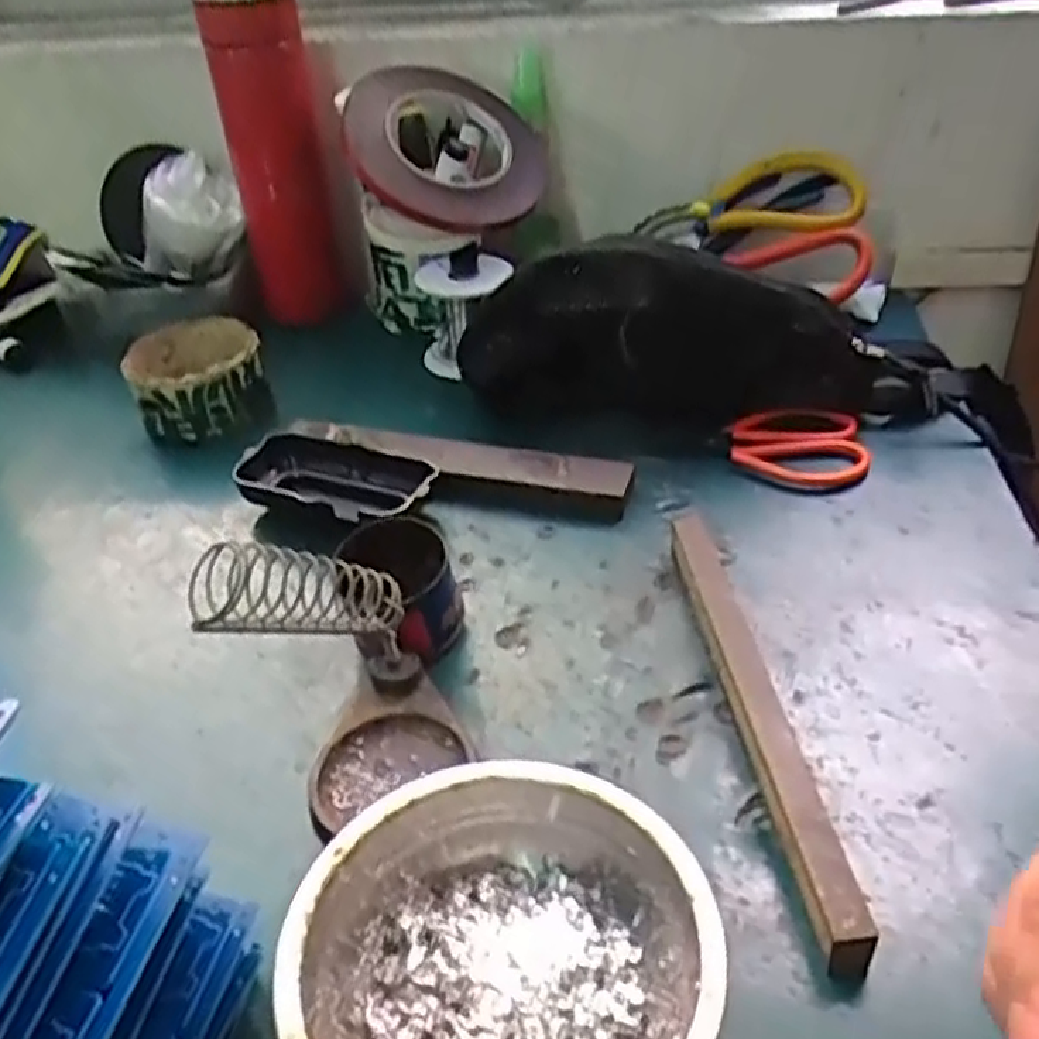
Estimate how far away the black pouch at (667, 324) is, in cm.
56.2
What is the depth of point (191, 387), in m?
0.58
